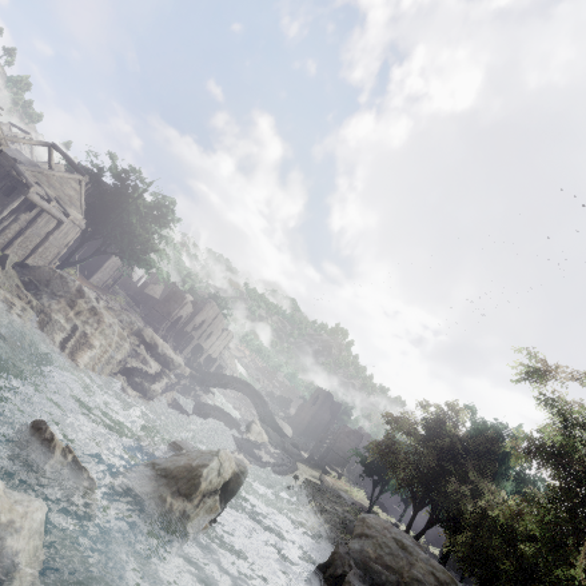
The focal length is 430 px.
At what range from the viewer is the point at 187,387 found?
186ft

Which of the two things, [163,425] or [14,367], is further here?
[163,425]

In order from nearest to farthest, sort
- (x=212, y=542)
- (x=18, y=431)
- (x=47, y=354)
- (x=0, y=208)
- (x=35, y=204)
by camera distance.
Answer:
(x=18, y=431), (x=212, y=542), (x=47, y=354), (x=0, y=208), (x=35, y=204)

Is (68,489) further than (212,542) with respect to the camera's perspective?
No

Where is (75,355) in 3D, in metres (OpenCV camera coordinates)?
(-14.91, 4.17, 31.68)

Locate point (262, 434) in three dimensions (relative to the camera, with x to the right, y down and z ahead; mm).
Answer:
(-3163, 15590, 49901)

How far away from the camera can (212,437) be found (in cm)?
4134

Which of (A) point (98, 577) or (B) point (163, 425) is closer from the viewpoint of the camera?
(A) point (98, 577)

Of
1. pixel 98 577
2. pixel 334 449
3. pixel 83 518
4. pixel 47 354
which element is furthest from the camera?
pixel 334 449

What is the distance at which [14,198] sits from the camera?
2968 centimetres

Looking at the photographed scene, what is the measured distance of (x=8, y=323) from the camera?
24.6 metres

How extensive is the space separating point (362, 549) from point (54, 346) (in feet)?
73.0

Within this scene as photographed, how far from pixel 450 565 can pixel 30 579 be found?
5119 cm

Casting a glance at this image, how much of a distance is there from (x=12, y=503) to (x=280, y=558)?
605 inches

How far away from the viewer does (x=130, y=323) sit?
144 ft

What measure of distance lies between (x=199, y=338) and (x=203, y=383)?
21035mm

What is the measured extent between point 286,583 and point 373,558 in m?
4.23

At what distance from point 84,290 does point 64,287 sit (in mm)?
1282

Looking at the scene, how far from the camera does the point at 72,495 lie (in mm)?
14138

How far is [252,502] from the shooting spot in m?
28.7

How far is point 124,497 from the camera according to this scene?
16466 mm

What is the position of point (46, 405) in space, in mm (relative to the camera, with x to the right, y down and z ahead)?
(-11303, 5062, 21483)

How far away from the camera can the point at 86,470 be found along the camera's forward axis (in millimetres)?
14416
